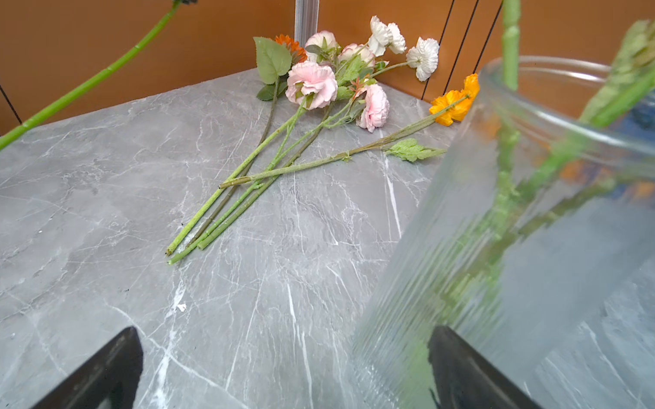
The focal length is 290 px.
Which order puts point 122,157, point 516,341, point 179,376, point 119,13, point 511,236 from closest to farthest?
point 511,236
point 516,341
point 179,376
point 122,157
point 119,13

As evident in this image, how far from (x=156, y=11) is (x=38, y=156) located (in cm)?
31.3

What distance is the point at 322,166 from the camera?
0.394 metres

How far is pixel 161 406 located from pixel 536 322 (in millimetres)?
218

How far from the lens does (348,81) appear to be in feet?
1.677

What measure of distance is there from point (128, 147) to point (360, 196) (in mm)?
327

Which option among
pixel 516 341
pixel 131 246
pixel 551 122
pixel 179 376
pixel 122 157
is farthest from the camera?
pixel 122 157

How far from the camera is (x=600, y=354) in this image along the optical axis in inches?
10.60

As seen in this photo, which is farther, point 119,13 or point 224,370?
point 119,13

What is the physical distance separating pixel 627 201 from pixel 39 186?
474mm

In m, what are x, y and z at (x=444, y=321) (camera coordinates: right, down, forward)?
(0.050, 0.047, 0.143)

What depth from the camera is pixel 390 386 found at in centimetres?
19.5

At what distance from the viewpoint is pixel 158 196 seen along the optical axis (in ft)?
1.037

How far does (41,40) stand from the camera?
0.377 m

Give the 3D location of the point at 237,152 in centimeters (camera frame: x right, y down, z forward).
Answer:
(-12.9, -7.0, 39.2)

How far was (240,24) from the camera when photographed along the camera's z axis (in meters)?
0.595

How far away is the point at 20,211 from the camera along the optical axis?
276mm

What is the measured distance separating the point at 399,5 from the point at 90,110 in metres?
0.620

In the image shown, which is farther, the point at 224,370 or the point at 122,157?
the point at 122,157

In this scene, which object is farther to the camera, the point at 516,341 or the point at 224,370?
the point at 224,370

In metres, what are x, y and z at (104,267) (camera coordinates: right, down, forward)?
(-0.208, 0.055, 0.250)

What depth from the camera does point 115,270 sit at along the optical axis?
0.250 metres

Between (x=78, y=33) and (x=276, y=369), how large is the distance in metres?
0.561
